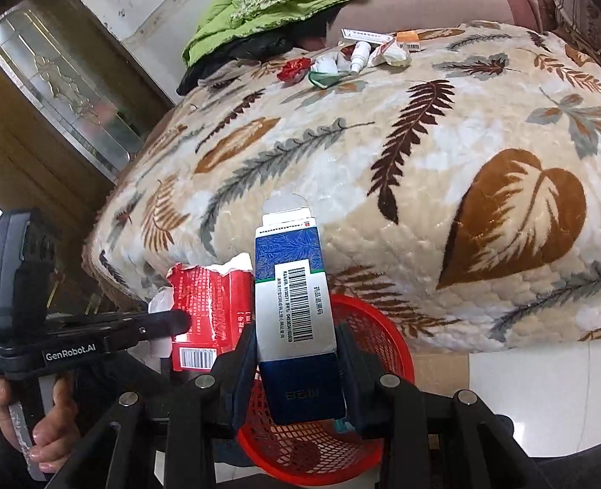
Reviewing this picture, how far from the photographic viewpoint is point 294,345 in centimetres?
10.4

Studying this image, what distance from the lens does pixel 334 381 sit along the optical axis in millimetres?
100

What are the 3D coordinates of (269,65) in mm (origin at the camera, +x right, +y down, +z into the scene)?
(-93, -557, 669)

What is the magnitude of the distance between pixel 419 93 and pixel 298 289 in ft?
0.942

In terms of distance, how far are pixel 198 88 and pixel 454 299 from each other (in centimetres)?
98.5

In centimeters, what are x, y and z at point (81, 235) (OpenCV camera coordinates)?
(-93.6, -5.9, 83.6)

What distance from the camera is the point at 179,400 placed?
64 mm

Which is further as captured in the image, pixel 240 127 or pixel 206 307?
pixel 240 127

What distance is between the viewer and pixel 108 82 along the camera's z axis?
2.819 feet

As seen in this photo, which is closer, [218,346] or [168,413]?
[168,413]

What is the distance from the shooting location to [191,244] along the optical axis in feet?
1.055

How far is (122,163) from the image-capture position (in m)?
1.015

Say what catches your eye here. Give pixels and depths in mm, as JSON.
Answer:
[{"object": "red basket", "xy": [368, 321], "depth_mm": 261}, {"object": "blue-and-white box", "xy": [295, 312], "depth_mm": 112}]

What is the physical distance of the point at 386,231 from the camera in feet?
0.665

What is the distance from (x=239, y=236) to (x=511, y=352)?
404mm

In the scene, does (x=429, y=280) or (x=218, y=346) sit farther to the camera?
(x=429, y=280)

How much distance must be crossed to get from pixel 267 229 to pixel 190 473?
0.400 feet

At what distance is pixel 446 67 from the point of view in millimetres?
286
